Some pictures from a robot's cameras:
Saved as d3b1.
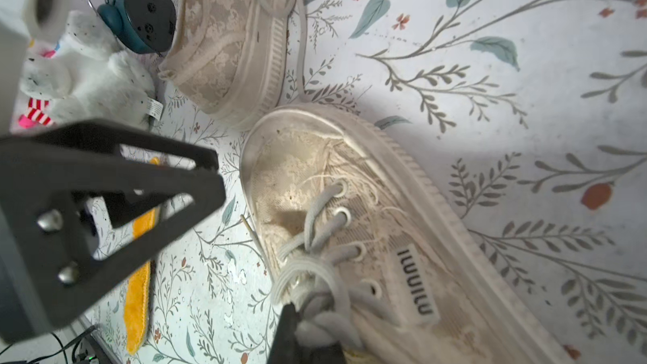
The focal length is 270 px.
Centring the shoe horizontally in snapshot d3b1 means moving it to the right.
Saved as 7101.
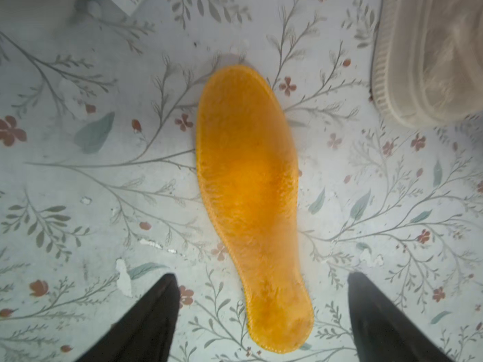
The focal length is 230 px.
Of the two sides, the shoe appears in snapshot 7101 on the right.
